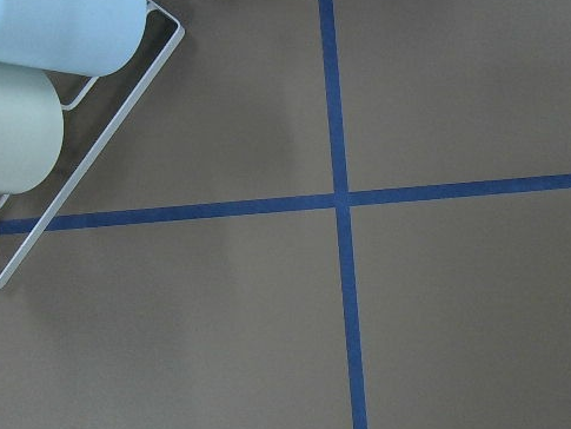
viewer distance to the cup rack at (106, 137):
38.0 cm.
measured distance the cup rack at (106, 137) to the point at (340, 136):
16.1 cm.
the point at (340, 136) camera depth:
37.9 cm.
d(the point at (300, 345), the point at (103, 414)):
14.8 cm.
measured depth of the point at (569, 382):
37.4 cm.
